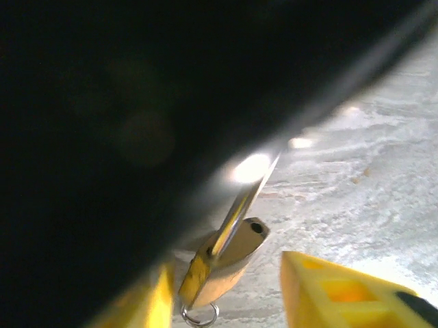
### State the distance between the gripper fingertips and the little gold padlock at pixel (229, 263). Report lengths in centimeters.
0.4 cm

